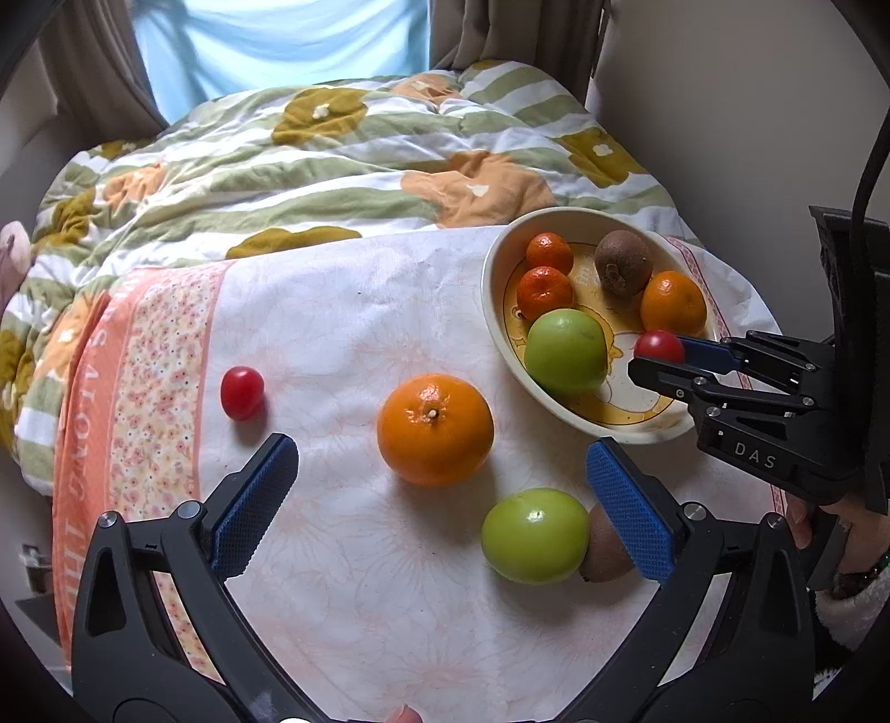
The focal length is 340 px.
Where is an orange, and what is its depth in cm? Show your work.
Location: (434, 425)
Opposite edges: (376, 430), (493, 430)
Size in pixels = 493 − 376 = 117 px
Actual size ≈ 5.9 cm
Depth = focal length × actual size ÷ size in pixels = 340 × 5.9 ÷ 117 = 17.1 cm
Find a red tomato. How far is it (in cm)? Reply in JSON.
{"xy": [242, 387], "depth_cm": 18.6}
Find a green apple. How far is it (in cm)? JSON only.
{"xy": [535, 530], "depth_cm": 13.5}
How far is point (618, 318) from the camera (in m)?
0.243
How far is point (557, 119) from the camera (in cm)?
74.7
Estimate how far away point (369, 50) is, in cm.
92.3
